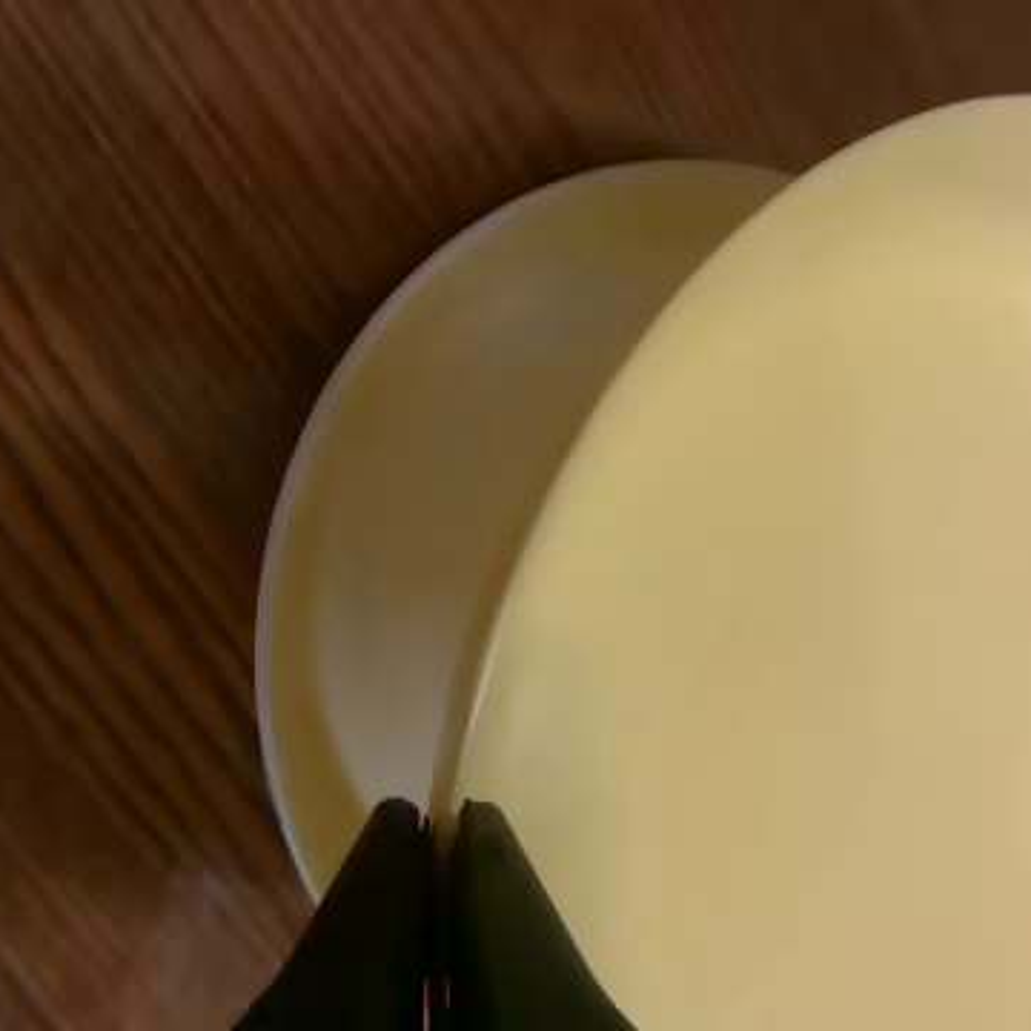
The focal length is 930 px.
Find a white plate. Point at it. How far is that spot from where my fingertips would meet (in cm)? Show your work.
Where the fingertips would meet: pixel (429, 848), depth ≈ 9.5 cm
White plate: pixel (388, 531), depth ≈ 17.3 cm
Ahead = object depth - fingertip depth = 17.3 - 9.5 = 7.8 cm
Right of the fingertips ≈ -0.8 cm
Down from the fingertips ≈ -3.1 cm
Distance = sqrt(ahead^2 + right^2 + down^2) = sqrt(7.8^2 + (-0.8)^2 + (-3.1)^2) = 8.4 cm
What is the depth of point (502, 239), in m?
0.171
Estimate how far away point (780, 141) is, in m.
0.216
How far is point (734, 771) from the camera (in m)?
0.127
